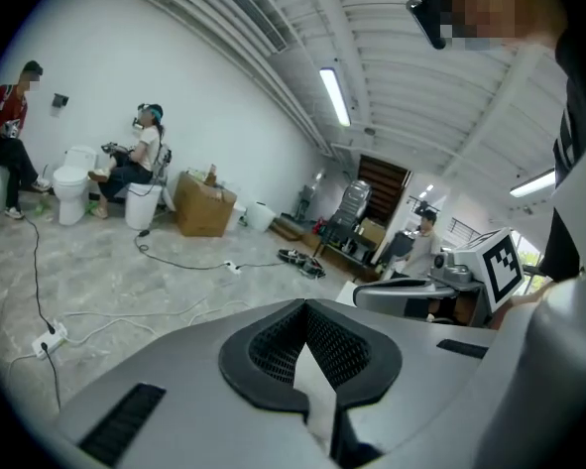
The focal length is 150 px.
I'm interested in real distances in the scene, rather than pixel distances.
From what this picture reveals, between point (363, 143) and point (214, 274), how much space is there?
12.546 ft

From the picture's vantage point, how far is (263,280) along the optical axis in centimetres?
162.7

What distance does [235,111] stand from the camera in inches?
75.91

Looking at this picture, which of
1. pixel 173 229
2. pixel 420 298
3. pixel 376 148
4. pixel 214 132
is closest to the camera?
pixel 420 298

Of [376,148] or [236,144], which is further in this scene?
[376,148]

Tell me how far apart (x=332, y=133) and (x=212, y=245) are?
3.630 metres

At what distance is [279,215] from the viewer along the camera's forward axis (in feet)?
13.764

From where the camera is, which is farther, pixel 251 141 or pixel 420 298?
pixel 251 141

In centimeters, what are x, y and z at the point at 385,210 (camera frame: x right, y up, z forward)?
(274.2, 69.3, 400.2)

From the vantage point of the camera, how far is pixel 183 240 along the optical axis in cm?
156.3

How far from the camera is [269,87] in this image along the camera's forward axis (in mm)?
1949

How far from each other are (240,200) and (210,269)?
1902mm

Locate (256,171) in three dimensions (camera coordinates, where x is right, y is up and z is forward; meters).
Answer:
(-0.757, 1.286, 2.886)

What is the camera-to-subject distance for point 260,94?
2024 millimetres

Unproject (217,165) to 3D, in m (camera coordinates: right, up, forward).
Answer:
(-1.258, 1.132, 2.221)

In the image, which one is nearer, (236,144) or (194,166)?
(194,166)

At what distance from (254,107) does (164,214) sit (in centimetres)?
226.8

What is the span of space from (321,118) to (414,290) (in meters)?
3.821

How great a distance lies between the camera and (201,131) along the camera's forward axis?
5.749ft

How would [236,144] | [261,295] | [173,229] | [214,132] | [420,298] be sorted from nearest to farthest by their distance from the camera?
[420,298] → [261,295] → [173,229] → [214,132] → [236,144]

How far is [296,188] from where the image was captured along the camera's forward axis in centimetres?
423.3

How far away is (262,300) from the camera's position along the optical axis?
4.329 ft

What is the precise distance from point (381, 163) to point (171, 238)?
4.422 m
